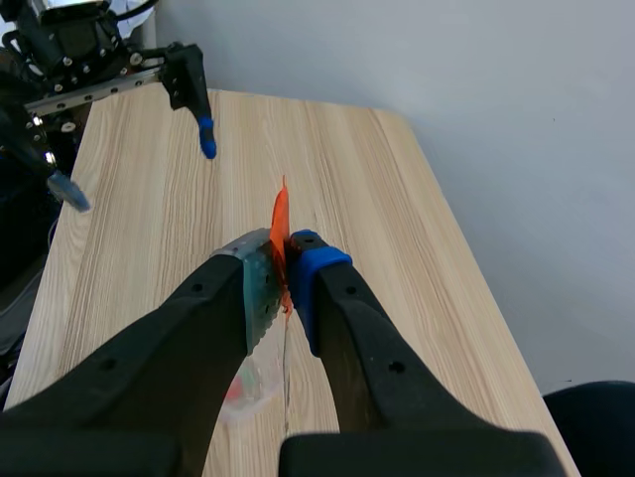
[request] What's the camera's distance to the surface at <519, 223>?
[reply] I'd say 89.0 centimeters.
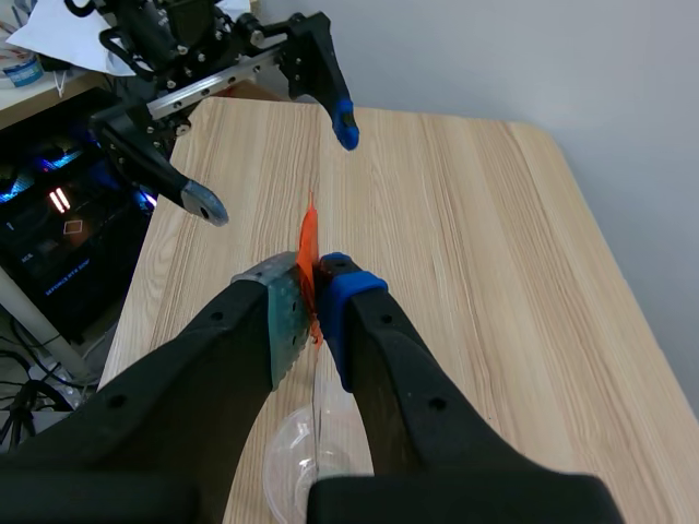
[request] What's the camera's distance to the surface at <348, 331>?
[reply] I'd say 10.5 centimeters.
